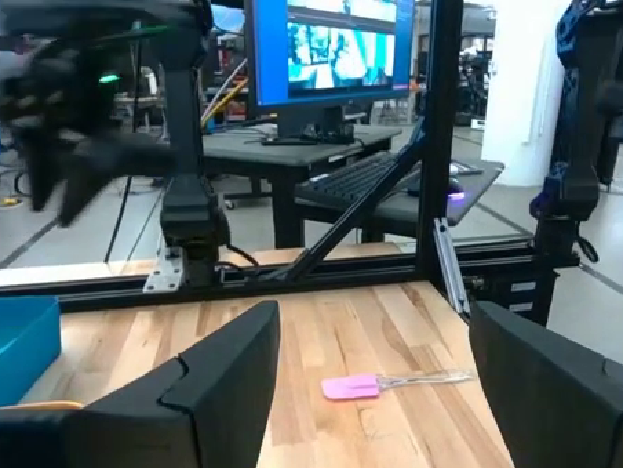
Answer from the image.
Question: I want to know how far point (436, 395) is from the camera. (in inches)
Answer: About 18.3 in

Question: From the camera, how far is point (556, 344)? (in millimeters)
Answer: About 77 mm

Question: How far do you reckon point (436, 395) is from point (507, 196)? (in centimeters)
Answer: About 367.2 cm

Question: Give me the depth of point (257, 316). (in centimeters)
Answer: About 9.5 cm

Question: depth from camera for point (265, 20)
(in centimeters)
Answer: About 88.6 cm

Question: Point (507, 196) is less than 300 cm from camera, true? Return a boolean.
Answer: False

